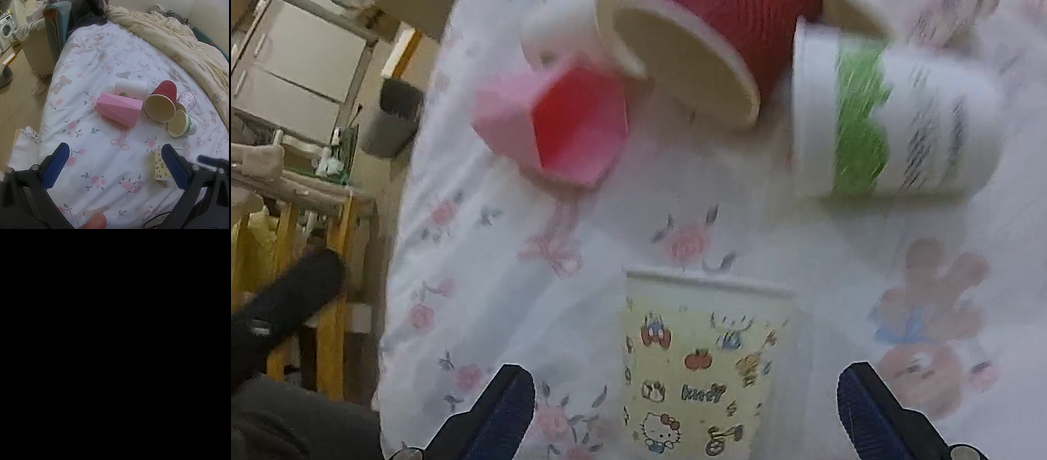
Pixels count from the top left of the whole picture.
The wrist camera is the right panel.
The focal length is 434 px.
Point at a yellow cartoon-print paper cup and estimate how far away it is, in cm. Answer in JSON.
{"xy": [706, 372], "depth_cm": 14.1}
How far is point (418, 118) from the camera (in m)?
1.263
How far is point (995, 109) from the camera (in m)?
0.123
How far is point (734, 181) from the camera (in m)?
0.215
